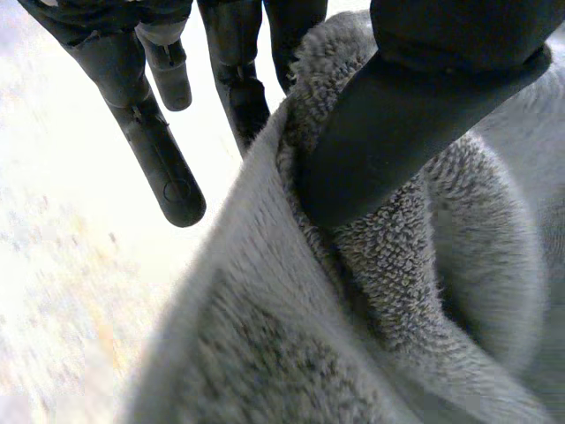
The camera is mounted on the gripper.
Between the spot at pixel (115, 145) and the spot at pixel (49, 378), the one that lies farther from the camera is the spot at pixel (115, 145).
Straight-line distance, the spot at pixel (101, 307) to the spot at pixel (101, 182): 8.7 in.
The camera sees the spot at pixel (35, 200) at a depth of 23.8 in.
